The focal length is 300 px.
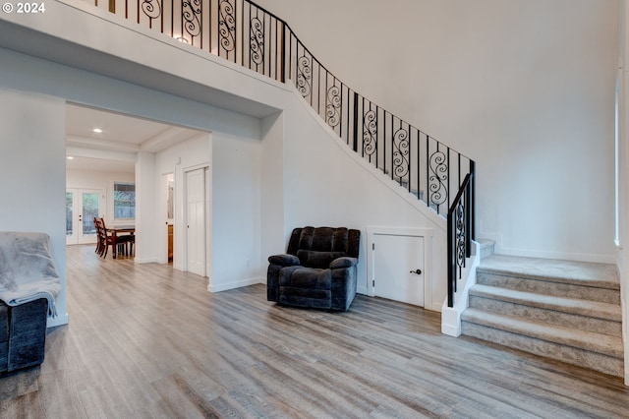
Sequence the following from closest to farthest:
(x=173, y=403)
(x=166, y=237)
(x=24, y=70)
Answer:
(x=173, y=403) < (x=24, y=70) < (x=166, y=237)

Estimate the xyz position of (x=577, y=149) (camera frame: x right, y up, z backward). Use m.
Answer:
(3.14, 0.71, -3.57)

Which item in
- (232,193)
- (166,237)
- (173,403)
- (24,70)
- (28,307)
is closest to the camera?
(173,403)

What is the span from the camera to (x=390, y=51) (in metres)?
5.32

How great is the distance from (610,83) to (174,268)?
7.67 meters

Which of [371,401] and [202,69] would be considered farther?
[202,69]

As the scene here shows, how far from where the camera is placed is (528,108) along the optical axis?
154 inches

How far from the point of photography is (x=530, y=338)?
2582mm

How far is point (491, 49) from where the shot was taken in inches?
165

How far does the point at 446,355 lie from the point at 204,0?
8632 mm

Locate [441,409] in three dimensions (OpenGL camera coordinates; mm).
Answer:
(801, -1258, -1880)

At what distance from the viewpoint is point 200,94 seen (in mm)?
4145

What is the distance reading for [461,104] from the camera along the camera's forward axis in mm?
4477

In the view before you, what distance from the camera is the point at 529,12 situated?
3.88 metres

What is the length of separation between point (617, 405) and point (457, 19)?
4.90m

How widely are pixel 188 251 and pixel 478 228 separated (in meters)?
5.35

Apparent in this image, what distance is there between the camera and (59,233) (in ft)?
10.9

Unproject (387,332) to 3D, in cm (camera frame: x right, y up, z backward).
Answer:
(74, -125, -303)

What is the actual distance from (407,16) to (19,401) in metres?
6.56

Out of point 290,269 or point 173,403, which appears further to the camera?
point 290,269

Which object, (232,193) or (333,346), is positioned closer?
(333,346)

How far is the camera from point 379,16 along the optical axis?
5.44m

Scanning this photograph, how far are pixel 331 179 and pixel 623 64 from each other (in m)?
3.25
